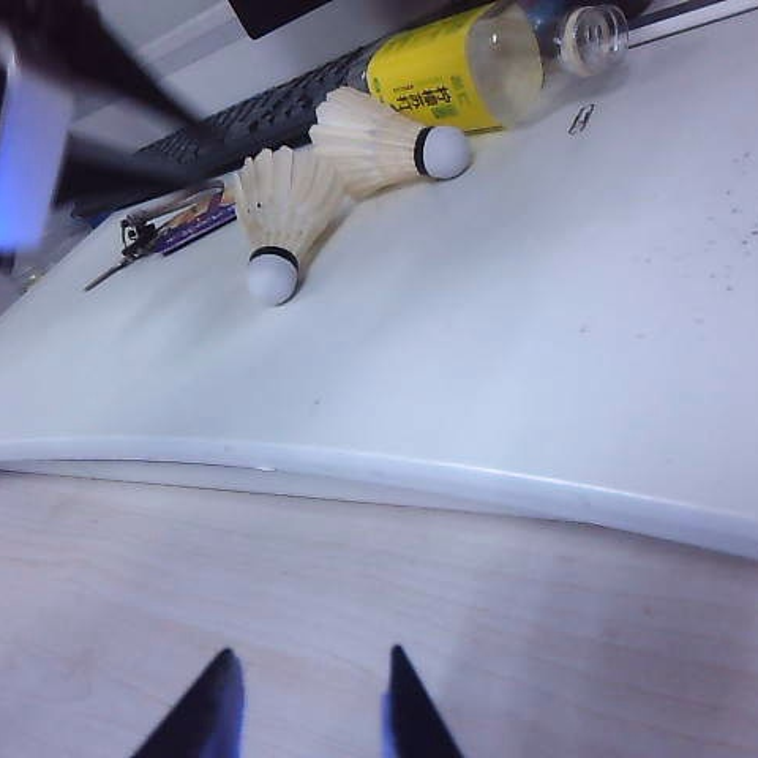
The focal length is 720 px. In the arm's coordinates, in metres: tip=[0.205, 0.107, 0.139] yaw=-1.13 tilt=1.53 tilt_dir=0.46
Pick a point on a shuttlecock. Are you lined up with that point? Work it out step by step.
Shuttlecock: at (378, 149)
Where the gripper would land if lowered vertically: below the image
Gap right in the image ≈ -0.017 m
Gap up in the image ≈ 0.339 m
Image right, in the arm's axes = (cos(yaw), sin(yaw)) = (cos(-1.13), sin(-1.13)) = (0.427, -0.904)
Image up, in the arm's axes = (-sin(yaw), cos(yaw)) = (0.904, 0.427)
Move = gap right × image right + gap up × image up = -0.017 × (0.427, -0.904) + 0.339 × (0.904, 0.427) = (0.299, 0.160) m
New position = tip + move = (0.205, 0.107) + (0.299, 0.160) = (0.504, 0.267) m
Length of the move = √(0.299² + 0.160²) = 0.339 m
Lined up (within 0.02 m)? 0.339 ≥ 0.02, so no
